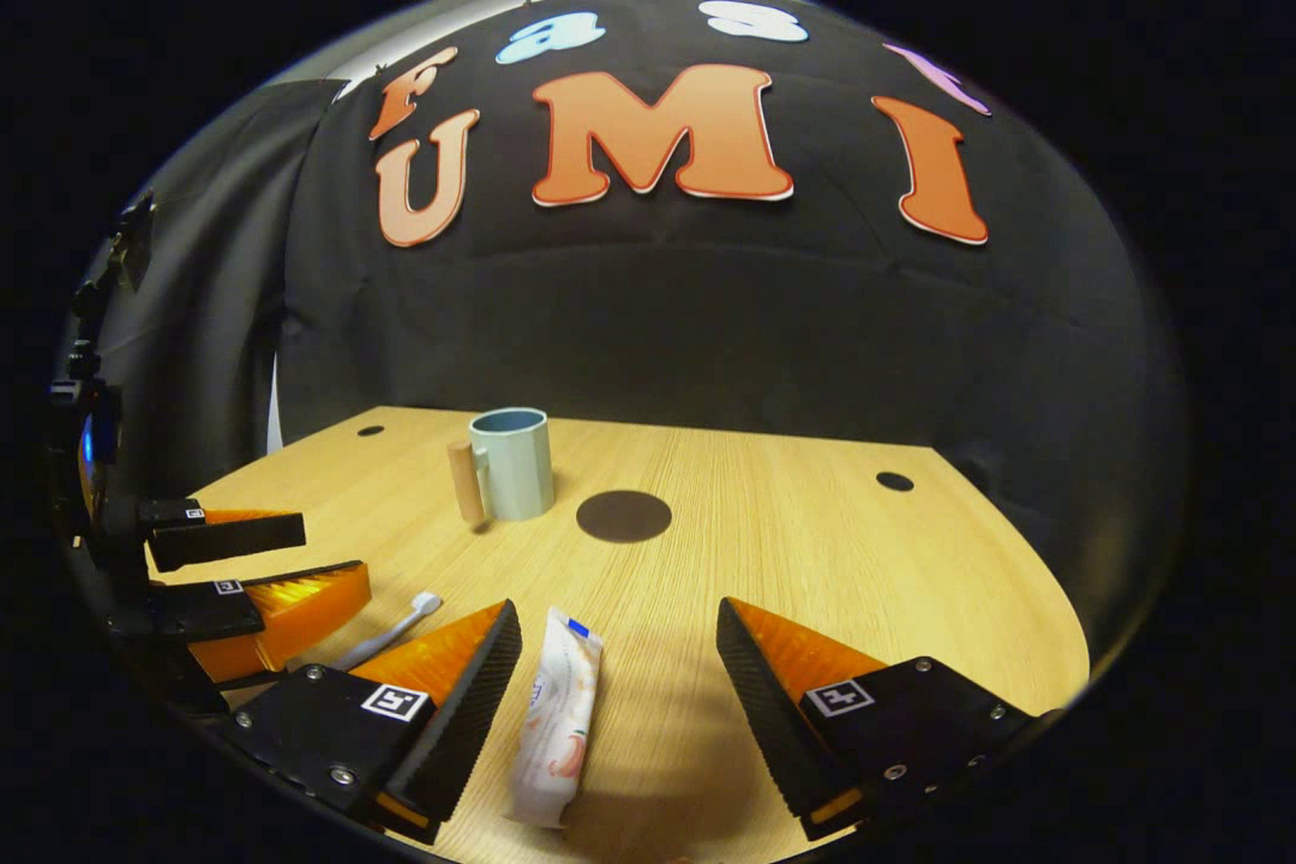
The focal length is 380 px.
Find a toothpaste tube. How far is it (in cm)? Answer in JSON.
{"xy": [557, 718], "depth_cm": 14.5}
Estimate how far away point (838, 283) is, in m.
0.377
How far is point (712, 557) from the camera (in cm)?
29.1
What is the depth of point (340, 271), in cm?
59.7
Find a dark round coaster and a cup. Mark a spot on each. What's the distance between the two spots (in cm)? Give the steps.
Dark round coaster: pixel (623, 516), depth ≈ 35.6 cm
Cup: pixel (513, 462), depth ≈ 32.5 cm
Difference across the image ≈ 11.3 cm
Depth difference = 35.6 − 32.5 = 3.1 cm
Total distance = √(difference across the image² + depth difference²) = √(11.3² + 3.1²) = 11.7 cm
